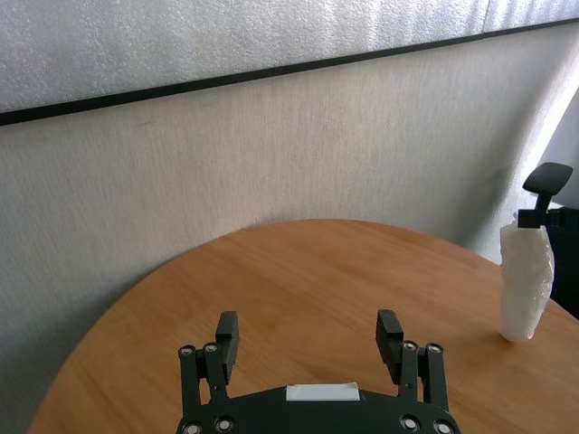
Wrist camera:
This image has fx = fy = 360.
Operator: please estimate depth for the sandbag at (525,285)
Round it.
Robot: 36 centimeters
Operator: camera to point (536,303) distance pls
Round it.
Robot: 36 centimeters
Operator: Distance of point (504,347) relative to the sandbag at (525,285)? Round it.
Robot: 8 centimeters
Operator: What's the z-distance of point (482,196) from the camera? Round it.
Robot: 114 centimeters
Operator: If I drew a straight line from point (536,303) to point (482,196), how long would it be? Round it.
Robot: 88 centimeters
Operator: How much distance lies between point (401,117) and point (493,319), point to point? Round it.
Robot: 44 centimeters
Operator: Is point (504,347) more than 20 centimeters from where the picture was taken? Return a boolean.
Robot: True
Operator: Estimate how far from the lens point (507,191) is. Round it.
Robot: 125 centimeters
